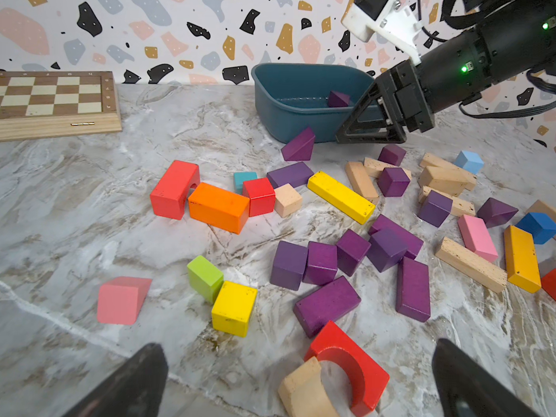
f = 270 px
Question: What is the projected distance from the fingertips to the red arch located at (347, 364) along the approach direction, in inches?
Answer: 2.8 in.

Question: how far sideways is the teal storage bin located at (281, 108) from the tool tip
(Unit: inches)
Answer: Left by 1.0 in.

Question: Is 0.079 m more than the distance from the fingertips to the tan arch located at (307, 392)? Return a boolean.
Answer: False

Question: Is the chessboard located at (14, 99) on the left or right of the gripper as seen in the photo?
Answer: Left.

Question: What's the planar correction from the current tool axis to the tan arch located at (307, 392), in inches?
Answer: Right by 0.2 in, down by 4.2 in.

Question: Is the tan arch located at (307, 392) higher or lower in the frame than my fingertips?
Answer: Lower.

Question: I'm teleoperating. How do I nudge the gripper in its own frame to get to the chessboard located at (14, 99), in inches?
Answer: Left by 13.6 in, up by 1.8 in, forward by 11.0 in.

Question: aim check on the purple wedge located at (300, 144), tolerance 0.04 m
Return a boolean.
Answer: True

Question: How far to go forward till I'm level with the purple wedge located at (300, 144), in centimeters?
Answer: 31.4 cm.

